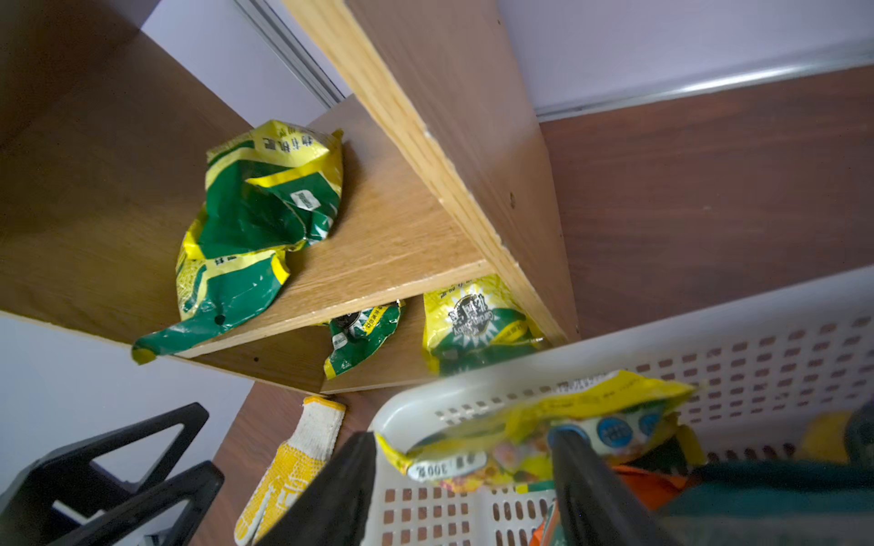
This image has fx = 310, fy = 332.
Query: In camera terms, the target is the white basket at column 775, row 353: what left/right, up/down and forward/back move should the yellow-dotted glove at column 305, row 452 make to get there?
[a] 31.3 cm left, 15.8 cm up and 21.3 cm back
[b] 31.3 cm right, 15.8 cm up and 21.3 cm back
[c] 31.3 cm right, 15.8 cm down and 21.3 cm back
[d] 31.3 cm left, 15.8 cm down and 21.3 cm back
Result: b
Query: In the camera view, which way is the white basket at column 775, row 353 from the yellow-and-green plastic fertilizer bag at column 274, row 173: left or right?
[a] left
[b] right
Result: b
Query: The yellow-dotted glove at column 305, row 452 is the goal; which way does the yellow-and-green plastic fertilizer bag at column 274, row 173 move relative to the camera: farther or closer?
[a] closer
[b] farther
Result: b
